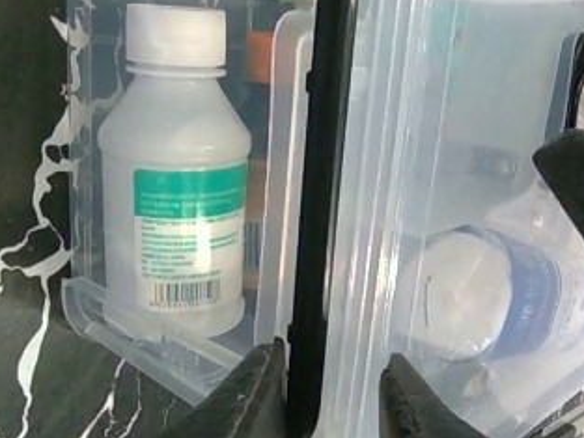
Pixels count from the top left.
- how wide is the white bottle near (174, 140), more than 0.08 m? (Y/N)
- N
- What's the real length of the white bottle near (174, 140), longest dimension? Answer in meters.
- 0.089 m
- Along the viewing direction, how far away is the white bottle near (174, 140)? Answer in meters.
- 0.207 m
